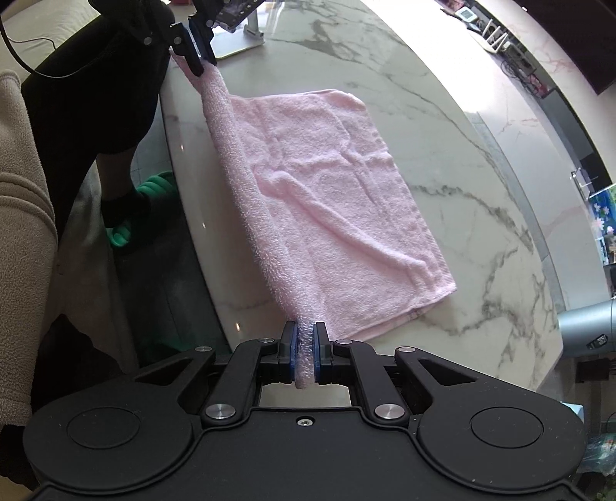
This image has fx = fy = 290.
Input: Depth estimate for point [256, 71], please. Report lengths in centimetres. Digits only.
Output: 38.2
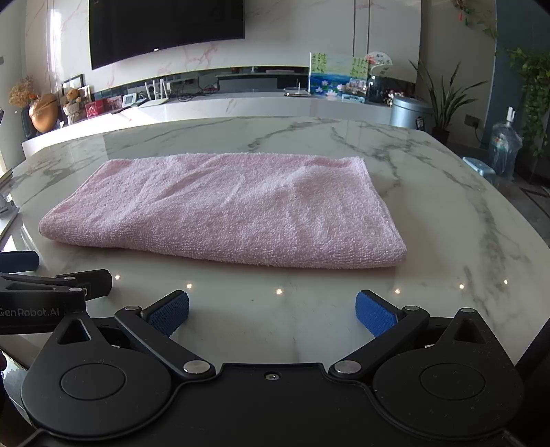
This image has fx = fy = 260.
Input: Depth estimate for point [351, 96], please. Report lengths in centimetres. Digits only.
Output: 137.5
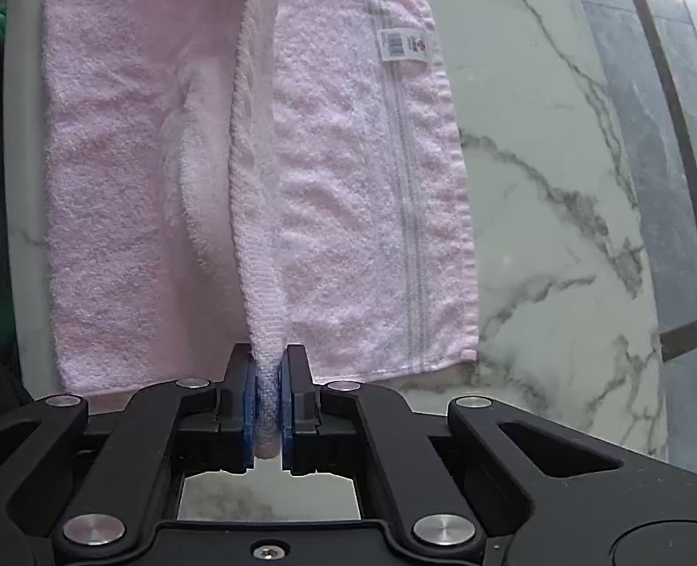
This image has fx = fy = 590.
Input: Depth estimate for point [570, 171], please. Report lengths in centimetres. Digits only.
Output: 54.7
